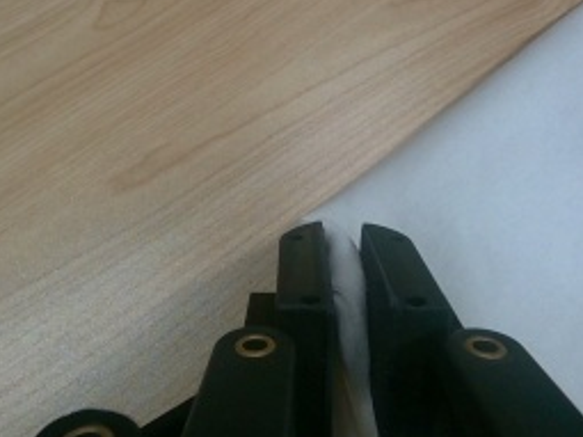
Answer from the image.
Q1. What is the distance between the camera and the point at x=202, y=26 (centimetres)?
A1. 17.0

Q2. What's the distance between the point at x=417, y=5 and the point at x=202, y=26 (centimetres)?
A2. 7.8

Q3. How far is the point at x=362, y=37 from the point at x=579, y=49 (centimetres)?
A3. 7.4

